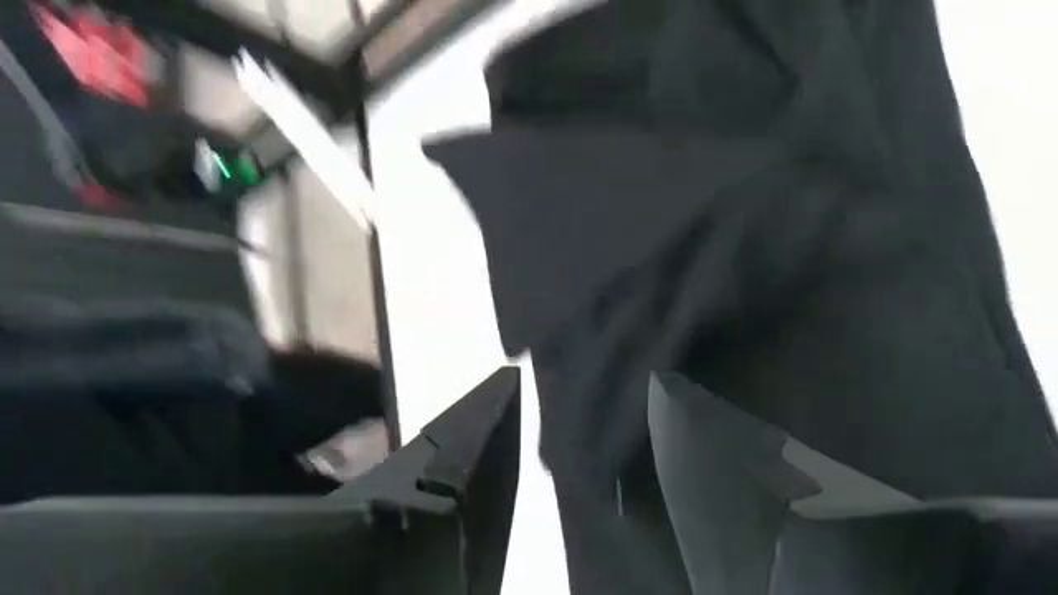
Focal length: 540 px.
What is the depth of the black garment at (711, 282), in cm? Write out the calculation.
Actual size ≈ 24.9 cm
Edges: (504, 342), (986, 204)
Size in the image = √((986 − 504)² + (342 − 204)²) = 501 px
Depth = focal length × actual size / size in the image = 540 × 24.9 / 501 = 26.8 cm
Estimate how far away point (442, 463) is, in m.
0.065
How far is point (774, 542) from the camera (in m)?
0.061
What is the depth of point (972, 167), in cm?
21.4
